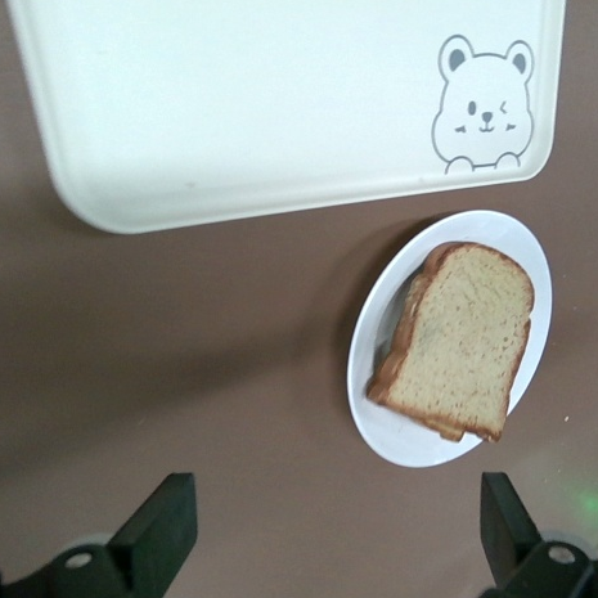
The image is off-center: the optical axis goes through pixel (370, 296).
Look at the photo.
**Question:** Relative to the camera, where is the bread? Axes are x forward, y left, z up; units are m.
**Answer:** (0.374, -0.058, -0.056)

